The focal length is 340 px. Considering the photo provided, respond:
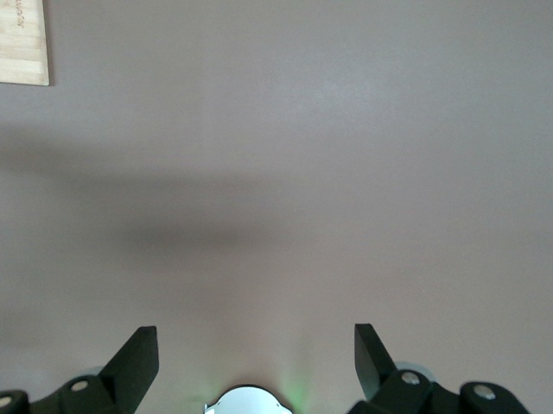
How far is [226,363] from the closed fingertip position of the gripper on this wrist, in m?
0.602

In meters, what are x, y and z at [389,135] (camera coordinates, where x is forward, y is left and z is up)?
(0.587, -0.195, 0.128)

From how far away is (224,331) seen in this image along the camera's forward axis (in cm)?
67.8

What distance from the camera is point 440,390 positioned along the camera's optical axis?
0.105 metres

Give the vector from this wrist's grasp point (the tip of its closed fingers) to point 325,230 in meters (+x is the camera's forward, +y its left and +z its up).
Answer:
(0.464, -0.098, 0.018)

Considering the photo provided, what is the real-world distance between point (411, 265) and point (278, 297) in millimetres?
266

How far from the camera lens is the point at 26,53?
0.543m

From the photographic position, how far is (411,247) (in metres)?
0.636

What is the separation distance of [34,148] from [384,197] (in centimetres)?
63.7

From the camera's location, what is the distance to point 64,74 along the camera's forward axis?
22.08 inches

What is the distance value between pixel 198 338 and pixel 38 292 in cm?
32.9

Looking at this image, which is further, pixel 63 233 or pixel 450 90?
pixel 63 233

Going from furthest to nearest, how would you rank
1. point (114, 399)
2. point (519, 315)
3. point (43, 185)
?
point (519, 315) → point (43, 185) → point (114, 399)

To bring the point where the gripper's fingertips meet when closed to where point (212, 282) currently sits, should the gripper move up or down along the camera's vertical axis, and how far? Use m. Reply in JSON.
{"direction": "down", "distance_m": 0.085}

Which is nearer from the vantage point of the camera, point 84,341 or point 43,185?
point 43,185

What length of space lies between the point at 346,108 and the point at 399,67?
0.109 metres

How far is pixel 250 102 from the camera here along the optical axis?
57.3 centimetres

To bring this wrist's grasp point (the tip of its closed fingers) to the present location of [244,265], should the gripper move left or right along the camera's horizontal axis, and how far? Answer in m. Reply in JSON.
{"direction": "left", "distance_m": 0.054}

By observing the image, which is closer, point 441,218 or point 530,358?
point 441,218

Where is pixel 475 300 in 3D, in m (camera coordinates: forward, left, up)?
(0.662, -0.394, -0.185)

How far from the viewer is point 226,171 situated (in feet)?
1.972

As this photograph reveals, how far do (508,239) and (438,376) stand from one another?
0.323 meters

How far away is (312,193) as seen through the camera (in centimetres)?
61.1

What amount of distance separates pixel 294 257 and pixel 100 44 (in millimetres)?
499

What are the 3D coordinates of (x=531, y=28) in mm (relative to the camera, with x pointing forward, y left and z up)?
(545, -416, 297)

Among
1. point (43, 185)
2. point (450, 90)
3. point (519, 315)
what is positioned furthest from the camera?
point (519, 315)

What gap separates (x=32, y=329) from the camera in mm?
677
